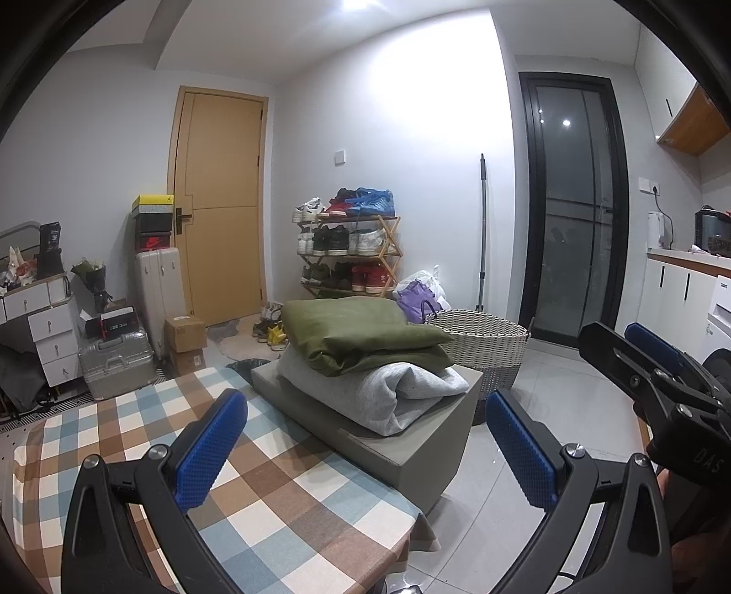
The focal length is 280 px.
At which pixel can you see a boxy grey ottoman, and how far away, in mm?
(438, 438), 441 mm

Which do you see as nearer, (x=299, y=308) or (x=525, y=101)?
(x=299, y=308)

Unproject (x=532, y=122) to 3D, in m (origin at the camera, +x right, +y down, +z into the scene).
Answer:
(1.130, -1.308, 1.388)

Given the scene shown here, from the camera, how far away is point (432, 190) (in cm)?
138.6

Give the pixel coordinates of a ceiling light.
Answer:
(360,4)

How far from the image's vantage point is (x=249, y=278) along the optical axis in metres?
2.23

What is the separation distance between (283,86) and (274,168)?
0.84 m

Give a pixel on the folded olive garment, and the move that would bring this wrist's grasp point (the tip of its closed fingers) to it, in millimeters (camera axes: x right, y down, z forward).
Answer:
[360, 329], offset (-13, -7, 274)

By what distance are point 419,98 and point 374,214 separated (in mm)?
794

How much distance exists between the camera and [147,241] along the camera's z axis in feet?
4.05

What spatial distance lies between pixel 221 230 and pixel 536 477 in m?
2.33

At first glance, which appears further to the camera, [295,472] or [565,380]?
[565,380]

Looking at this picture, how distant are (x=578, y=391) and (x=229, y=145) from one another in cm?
298.5

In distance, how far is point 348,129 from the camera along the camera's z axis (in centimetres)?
160.6

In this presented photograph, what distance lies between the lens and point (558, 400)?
1194 millimetres

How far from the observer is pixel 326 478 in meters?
0.36

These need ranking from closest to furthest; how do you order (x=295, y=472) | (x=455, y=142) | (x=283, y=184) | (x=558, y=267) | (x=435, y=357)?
1. (x=295, y=472)
2. (x=435, y=357)
3. (x=455, y=142)
4. (x=558, y=267)
5. (x=283, y=184)

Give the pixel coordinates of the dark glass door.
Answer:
(573, 205)

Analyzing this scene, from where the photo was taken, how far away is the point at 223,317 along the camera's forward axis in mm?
2090

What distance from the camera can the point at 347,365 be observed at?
1.257 ft

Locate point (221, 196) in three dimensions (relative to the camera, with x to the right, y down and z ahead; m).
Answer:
(-1.165, -0.897, 1.863)
